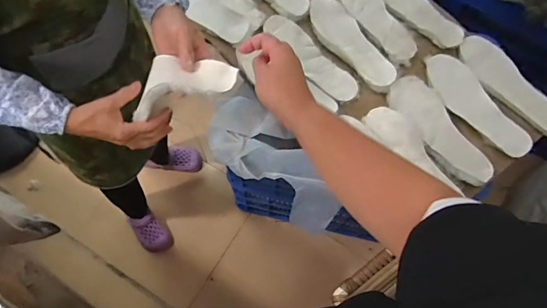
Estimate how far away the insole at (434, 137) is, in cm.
79.8
